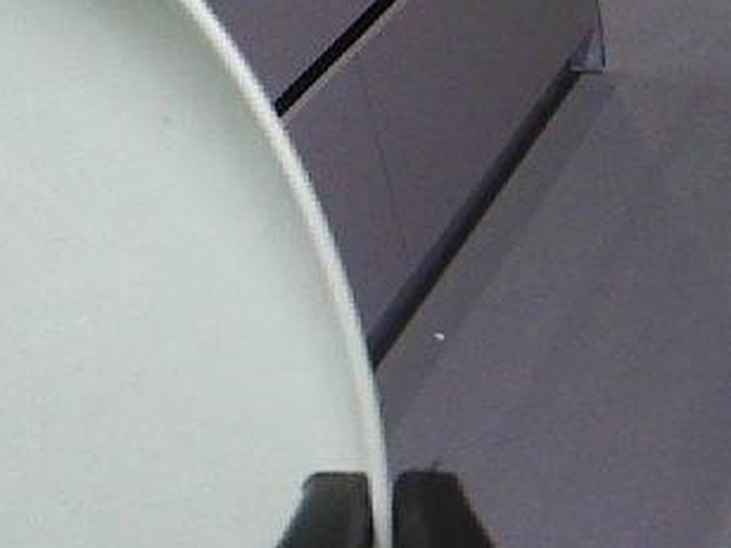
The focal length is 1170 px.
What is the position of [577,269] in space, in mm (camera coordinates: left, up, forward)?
(-321, 8, 1769)

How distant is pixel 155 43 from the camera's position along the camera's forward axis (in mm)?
150

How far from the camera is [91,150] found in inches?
6.05

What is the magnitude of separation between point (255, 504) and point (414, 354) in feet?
5.138

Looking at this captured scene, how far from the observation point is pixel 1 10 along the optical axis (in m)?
0.156

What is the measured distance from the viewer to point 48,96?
0.155 metres

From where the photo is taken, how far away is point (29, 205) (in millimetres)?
156

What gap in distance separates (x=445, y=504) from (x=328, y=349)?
0.124 feet

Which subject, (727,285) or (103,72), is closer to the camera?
(103,72)

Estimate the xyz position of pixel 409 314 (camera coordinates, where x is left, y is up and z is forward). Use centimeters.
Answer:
(-6.6, -6.1, 177.1)

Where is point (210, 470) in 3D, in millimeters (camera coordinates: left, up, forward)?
(19, -25, 147)

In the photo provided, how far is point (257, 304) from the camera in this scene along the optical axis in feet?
0.485

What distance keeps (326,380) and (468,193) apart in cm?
166.7

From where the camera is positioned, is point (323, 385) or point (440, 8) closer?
point (323, 385)

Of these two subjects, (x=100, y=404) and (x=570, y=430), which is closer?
(x=100, y=404)

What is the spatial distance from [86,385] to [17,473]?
1.5 cm

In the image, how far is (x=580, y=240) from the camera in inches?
71.88

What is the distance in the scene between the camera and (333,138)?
1456 mm

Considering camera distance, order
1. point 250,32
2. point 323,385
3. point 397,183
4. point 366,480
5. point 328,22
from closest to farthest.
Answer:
point 366,480 < point 323,385 < point 250,32 < point 328,22 < point 397,183

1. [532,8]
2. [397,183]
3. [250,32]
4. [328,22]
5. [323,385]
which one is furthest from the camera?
[532,8]

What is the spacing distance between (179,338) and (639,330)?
5.034 feet

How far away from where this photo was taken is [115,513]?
150 mm

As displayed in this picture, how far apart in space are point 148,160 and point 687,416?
141.4 cm
